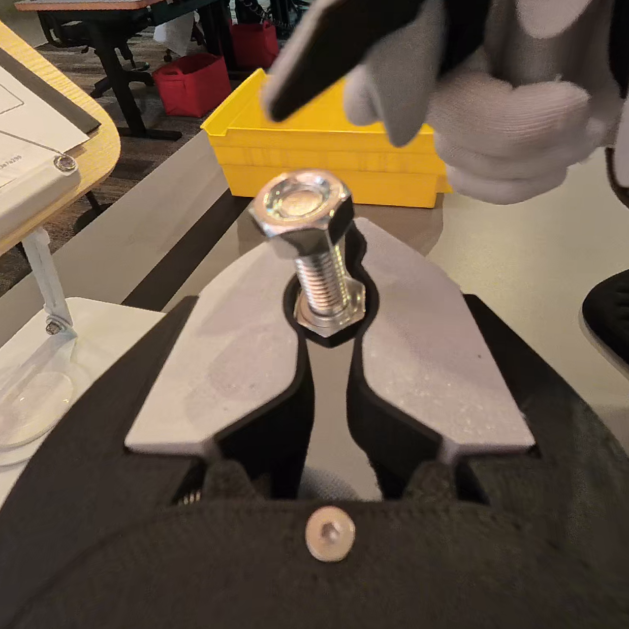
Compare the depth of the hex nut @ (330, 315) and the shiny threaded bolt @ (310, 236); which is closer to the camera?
the shiny threaded bolt
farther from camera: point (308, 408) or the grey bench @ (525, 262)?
the grey bench @ (525, 262)
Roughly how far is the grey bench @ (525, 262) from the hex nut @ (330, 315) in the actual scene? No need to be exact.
381 millimetres
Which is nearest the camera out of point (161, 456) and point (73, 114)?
point (161, 456)
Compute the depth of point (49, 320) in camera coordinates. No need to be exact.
369 millimetres
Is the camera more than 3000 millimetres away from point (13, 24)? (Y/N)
Y
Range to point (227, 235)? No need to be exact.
475 millimetres
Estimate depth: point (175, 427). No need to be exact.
70 millimetres
